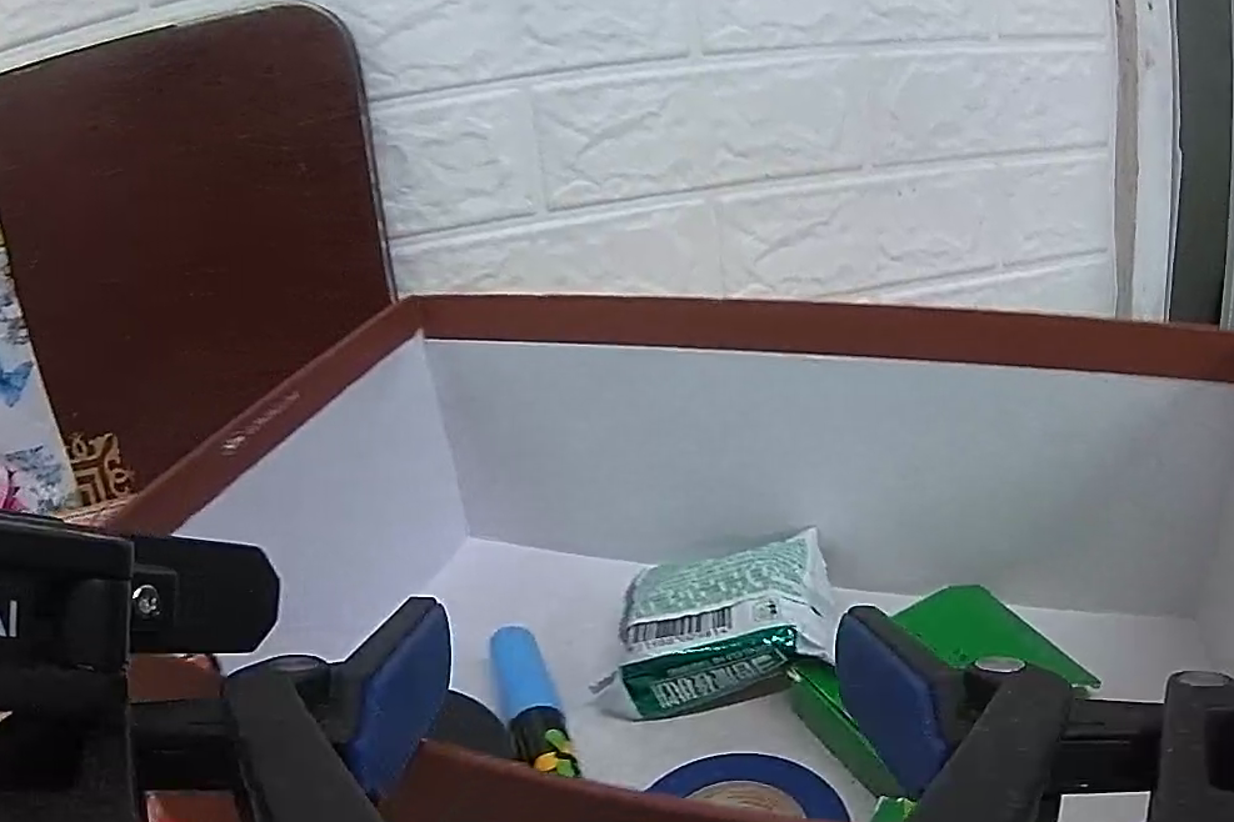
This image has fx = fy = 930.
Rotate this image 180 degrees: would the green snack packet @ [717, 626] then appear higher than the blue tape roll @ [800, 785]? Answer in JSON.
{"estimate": "no"}

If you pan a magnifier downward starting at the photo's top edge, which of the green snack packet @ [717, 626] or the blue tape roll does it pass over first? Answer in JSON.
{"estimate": "the green snack packet"}

